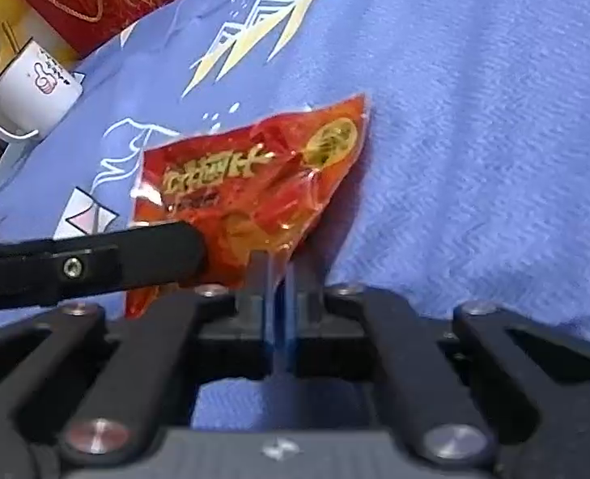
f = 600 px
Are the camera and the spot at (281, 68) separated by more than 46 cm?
No.
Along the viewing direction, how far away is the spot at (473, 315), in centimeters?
9.1 cm.
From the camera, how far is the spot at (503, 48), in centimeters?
15.2 cm.
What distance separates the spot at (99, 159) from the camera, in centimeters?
34.1 cm.
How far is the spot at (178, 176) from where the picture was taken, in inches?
7.8 in.
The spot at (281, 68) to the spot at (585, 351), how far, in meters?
0.202 m.
